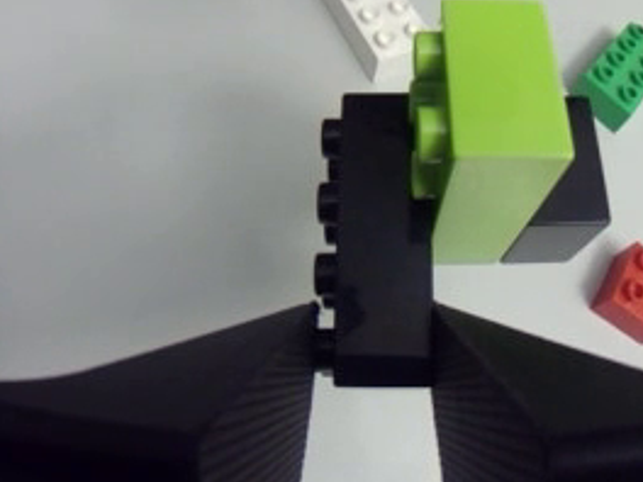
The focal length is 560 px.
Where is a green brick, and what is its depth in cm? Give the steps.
Pixel: (490, 122)
Edge pixels: (416, 133), (569, 128)
Size in the image = sqrt((569 - 416)^2 + (133 - 128)^2) = 153 px
True size: about 2.9 cm
Distance = focal length * true size / size in the image = 560 * 2.9 / 153 = 10.6 cm
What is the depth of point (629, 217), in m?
0.248
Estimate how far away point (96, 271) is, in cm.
19.9
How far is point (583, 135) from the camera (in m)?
0.136
